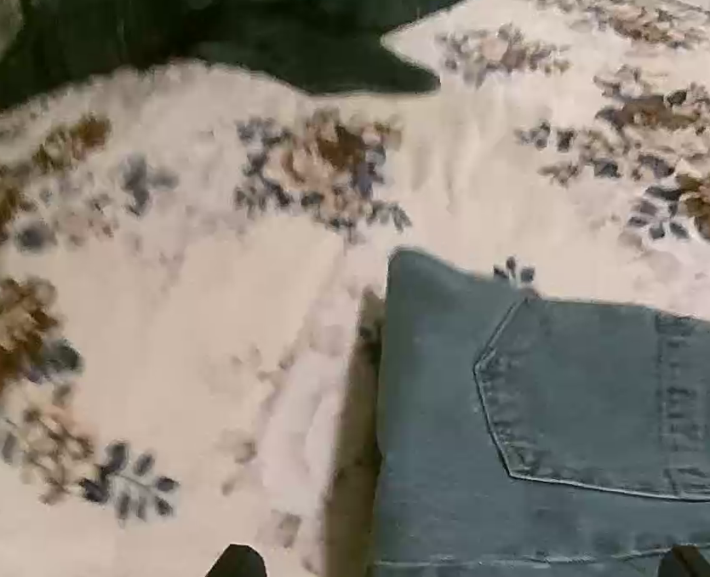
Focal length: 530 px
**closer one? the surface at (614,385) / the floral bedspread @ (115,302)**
The surface at (614,385)

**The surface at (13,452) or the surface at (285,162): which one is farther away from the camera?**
The surface at (285,162)

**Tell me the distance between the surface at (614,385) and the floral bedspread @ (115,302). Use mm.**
404 mm

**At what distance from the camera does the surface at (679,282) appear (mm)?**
414 mm

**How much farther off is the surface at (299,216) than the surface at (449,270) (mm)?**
146 mm

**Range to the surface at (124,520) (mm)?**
316 mm

